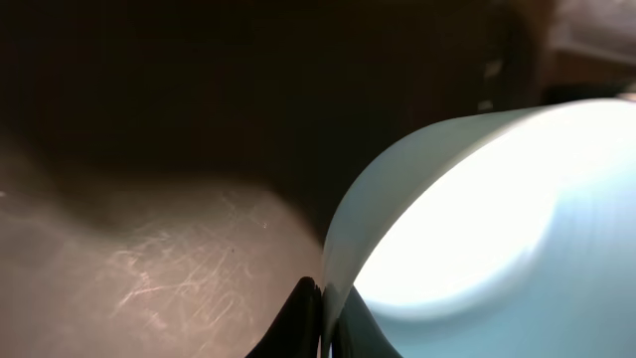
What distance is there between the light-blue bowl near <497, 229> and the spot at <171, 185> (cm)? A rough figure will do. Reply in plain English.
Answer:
A string stretched from the light-blue bowl near <497, 229> to the spot at <171, 185> would measure 13 centimeters.
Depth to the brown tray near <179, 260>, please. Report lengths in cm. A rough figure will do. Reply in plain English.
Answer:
The brown tray near <179, 260> sits 11 centimeters from the camera.
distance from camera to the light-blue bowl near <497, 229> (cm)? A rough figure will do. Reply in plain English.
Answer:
The light-blue bowl near <497, 229> has a depth from the camera of 13 centimeters.
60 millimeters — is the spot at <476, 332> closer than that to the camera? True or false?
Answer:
False.
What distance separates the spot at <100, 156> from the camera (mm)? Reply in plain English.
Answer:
The range from the camera to the spot at <100, 156> is 93 millimeters.
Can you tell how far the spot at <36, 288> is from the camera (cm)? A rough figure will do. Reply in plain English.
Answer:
The distance from the camera to the spot at <36, 288> is 10 centimeters.
